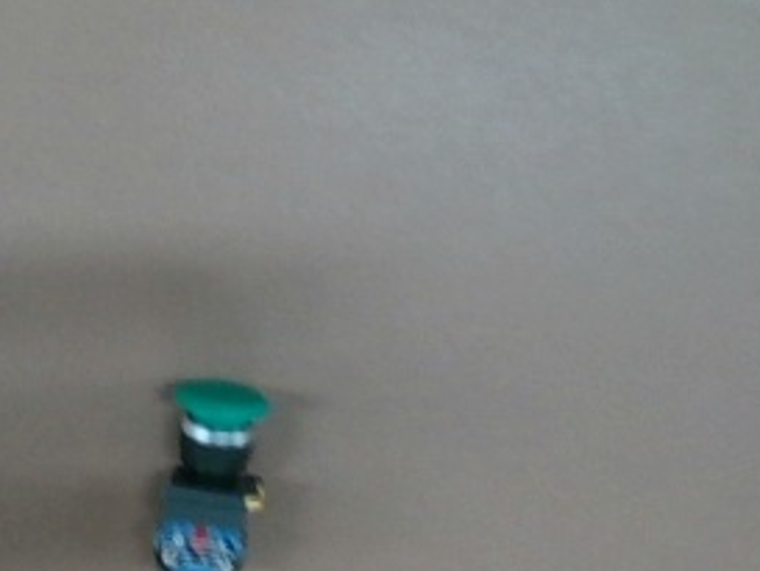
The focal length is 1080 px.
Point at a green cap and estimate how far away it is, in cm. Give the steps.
Location: (224, 405)
Edges: (179, 405), (268, 405)
Size in pixels = 268 − 179 = 89 px
True size ≈ 3.5 cm
Depth = focal length × true size ÷ size in pixels = 1080 × 3.5 ÷ 89 = 42.5 cm
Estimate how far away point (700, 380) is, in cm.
43.4
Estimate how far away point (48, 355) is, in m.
0.441
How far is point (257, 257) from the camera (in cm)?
42.9
